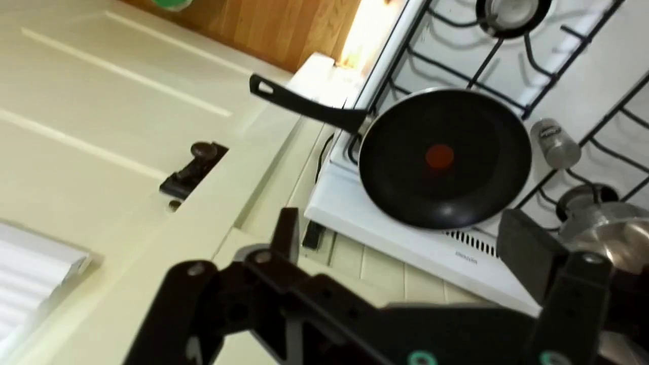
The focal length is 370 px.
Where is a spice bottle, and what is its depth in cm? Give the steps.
Position in the image: (556, 144)
Edge pixels: (542, 155), (567, 133)
Size in pixels = √((567 − 542)² + (155 − 133)²) = 33 px
Real size ≈ 4.7 cm
Depth = focal length × real size ÷ size in pixels = 370 × 4.7 ÷ 33 = 52.7 cm
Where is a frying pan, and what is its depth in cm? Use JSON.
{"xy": [456, 172], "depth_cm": 62.5}
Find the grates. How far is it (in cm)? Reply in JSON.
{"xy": [555, 76], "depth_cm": 57.5}
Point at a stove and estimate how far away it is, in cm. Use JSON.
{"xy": [599, 85], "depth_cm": 57.1}
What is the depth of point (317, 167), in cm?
89.3
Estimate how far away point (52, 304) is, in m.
0.519
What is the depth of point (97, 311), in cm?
44.0
